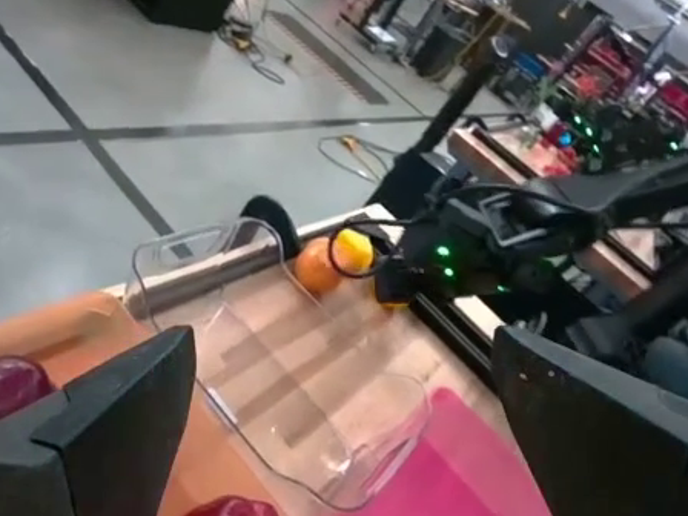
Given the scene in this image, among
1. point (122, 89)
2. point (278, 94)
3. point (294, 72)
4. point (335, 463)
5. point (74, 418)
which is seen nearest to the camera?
point (74, 418)

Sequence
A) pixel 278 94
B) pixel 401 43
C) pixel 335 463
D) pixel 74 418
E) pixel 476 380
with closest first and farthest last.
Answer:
pixel 74 418 < pixel 335 463 < pixel 476 380 < pixel 278 94 < pixel 401 43

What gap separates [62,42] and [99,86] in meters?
0.384

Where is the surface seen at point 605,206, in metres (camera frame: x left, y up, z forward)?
(-0.236, 0.046, 0.469)

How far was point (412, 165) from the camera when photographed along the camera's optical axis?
174.6 centimetres

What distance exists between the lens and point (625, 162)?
1.777m

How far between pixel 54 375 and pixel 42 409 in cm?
36.7

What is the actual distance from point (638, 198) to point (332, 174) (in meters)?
2.528

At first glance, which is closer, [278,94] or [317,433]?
[317,433]

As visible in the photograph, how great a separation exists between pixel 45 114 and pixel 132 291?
1.911 metres

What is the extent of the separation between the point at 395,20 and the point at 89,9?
3586 mm

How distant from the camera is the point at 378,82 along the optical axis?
486.3cm

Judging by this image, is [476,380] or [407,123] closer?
[476,380]

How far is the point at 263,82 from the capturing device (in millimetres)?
3389

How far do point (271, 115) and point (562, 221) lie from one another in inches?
110.75

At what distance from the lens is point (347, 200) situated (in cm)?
282.6

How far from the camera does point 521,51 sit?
16.164 feet

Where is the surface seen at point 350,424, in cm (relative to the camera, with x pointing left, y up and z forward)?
(-0.6, -17.2, 51.2)

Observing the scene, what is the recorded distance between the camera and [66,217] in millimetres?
1616

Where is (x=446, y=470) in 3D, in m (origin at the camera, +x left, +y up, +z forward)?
(-0.109, -0.229, 0.539)

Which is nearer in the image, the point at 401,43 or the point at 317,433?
the point at 317,433

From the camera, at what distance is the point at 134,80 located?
8.198 ft

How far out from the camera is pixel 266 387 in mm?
484
